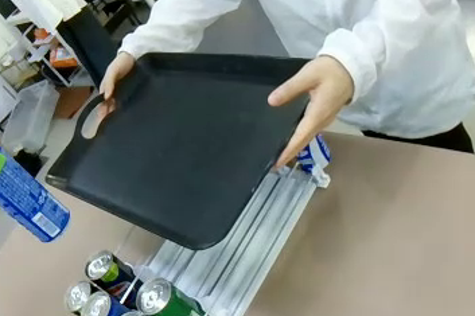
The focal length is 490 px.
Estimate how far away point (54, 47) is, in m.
3.218
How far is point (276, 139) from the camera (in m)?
0.571
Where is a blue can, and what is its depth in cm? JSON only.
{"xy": [101, 312], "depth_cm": 59.9}
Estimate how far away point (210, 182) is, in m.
0.580
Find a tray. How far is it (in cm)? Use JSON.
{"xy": [175, 164], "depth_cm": 63.0}
